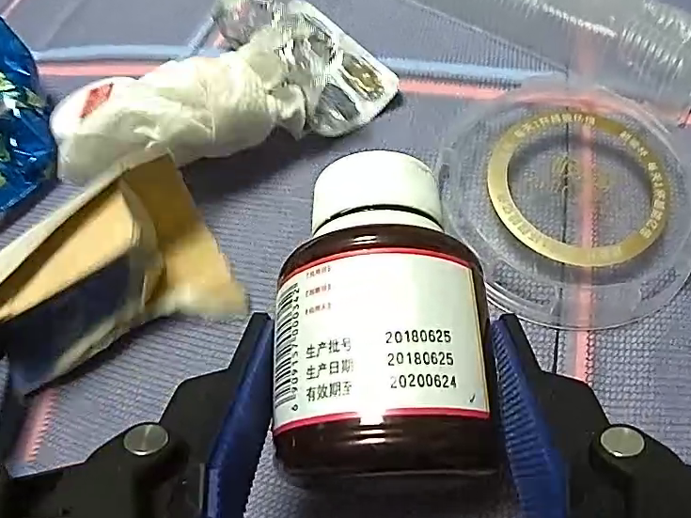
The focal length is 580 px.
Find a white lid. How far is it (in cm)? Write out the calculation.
Location: (367, 179)
Opposite edges: (313, 193), (437, 187)
Size in pixels = √((437 - 313)² + (193 - 187)²) = 124 px
Actual size ≈ 2.7 cm
Depth = focal length × actual size / size in pixels = 580 × 2.7 / 124 = 12.6 cm
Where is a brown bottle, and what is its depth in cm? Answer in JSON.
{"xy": [383, 319], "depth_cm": 9.7}
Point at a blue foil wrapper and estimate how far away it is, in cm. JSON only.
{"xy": [17, 162], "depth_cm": 18.5}
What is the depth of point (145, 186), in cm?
15.1
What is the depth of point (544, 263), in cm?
16.2
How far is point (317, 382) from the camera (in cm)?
9.2
